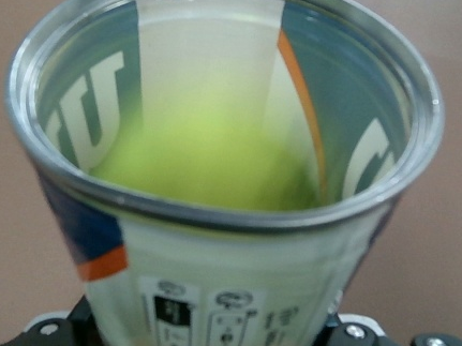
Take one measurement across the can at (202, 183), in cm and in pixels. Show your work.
True span ≈ 9.0 cm
Opposite edges: (64, 239), (437, 89)
Span in the image = √((437 − 64)² + (239 − 89)²) = 402 px
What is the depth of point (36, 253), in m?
0.264
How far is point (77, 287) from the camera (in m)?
0.252
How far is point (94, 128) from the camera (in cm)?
12.5
